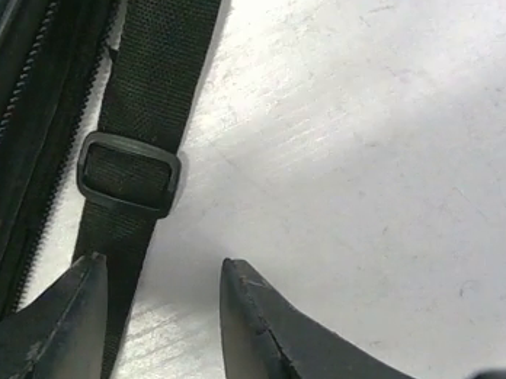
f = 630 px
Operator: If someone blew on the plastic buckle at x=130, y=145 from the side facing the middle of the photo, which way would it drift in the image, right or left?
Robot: left
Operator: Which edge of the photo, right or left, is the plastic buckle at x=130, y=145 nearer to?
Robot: left
